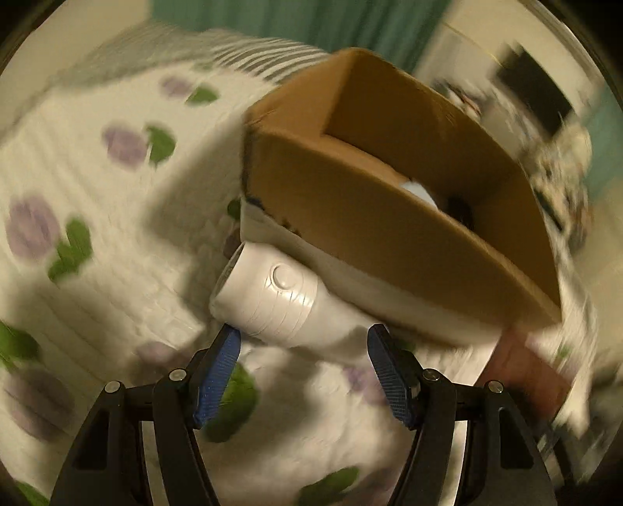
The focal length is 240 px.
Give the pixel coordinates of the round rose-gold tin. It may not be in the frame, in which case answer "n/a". n/a
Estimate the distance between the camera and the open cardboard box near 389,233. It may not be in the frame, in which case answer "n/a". Around 8.6 cm.
